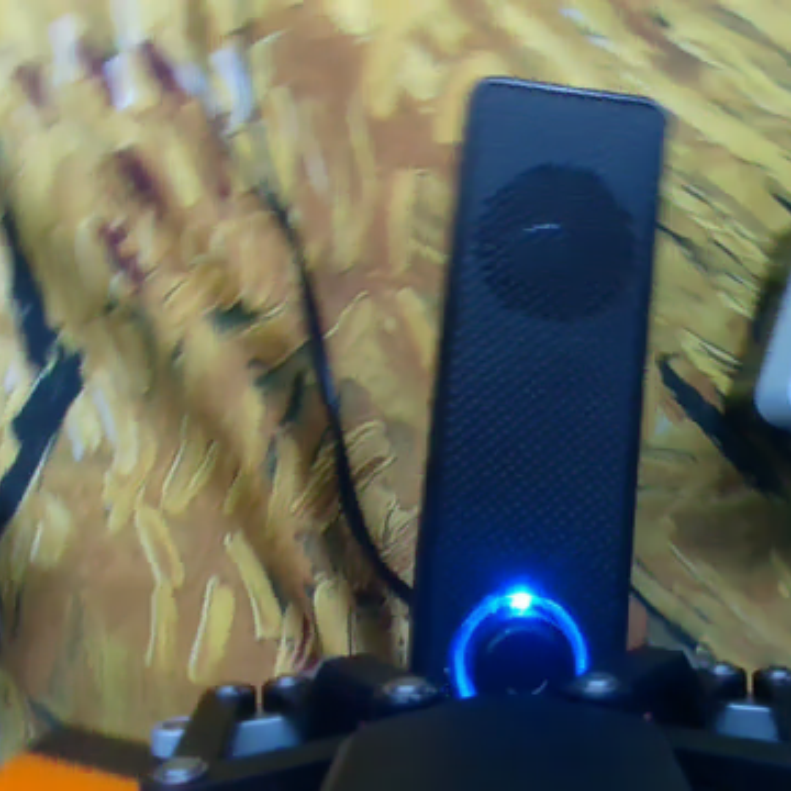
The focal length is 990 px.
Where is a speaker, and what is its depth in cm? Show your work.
Position in the image: (537, 416)
Edge pixels: (438, 384), (640, 399)
Apparent size = √((640 - 438)² + (399 - 384)²) = 203 px
Physical size ≈ 5.5 cm
Depth = focal length · physical size / apparent size = 990 · 5.5 / 203 = 26.8 cm
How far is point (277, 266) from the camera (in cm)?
31.5
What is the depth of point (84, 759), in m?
0.28
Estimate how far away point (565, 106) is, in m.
0.27
